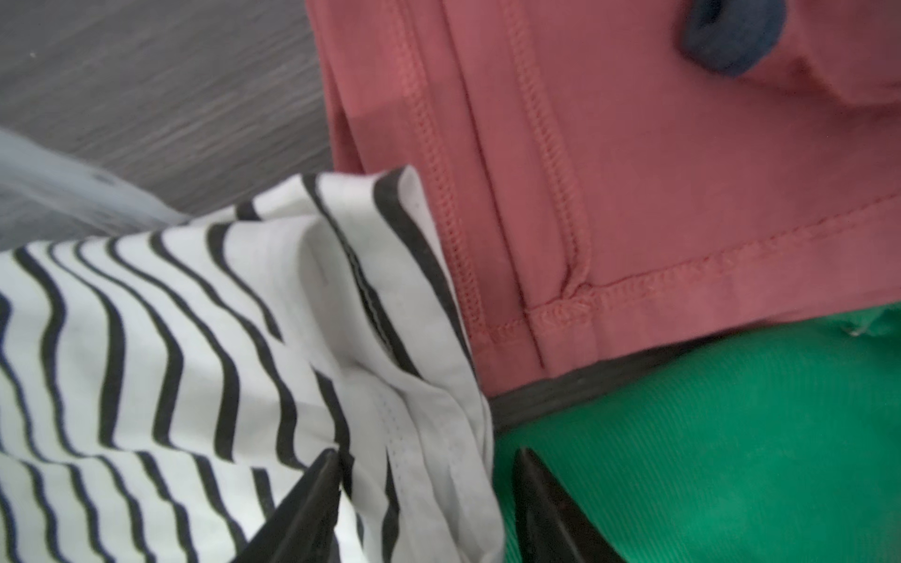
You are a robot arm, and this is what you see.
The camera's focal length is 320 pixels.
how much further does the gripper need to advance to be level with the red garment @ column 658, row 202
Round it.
About 2 cm

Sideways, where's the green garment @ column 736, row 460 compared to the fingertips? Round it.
8 cm right

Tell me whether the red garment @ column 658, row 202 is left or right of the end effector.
Right

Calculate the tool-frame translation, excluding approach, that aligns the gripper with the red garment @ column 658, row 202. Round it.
6 cm right and 7 cm up

